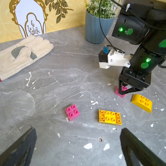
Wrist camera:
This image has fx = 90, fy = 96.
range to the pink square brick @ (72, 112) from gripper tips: 17.0 cm
